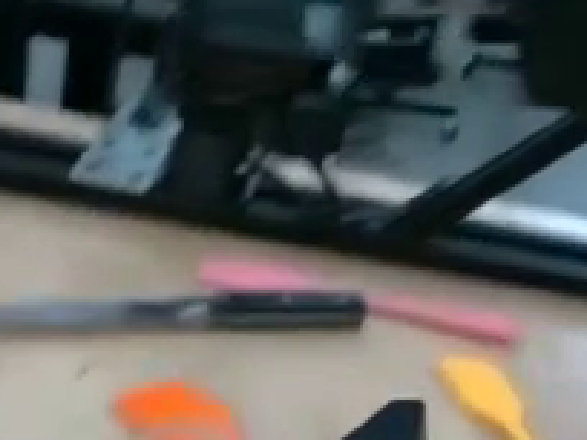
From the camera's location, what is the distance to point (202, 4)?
609 millimetres

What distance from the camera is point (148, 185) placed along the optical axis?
25.47 inches

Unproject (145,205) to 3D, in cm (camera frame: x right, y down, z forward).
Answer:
(-9.4, -0.8, 64.5)

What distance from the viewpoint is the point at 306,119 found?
2.141 ft

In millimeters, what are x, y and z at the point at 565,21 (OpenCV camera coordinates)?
(75, -55, 250)

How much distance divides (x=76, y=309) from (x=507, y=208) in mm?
371

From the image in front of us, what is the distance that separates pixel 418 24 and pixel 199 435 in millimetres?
244

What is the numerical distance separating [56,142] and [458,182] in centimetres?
28.4

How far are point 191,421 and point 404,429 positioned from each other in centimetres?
36.2

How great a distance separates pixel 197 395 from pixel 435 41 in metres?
0.26

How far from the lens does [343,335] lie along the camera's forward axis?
54.6 cm

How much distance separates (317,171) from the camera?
699mm

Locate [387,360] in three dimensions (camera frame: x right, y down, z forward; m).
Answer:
(0.054, 0.080, 0.528)

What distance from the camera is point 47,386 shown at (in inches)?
18.00

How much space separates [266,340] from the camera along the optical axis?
52.5 centimetres

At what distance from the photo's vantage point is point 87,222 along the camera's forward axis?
62.7 centimetres

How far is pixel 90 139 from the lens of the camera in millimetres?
729
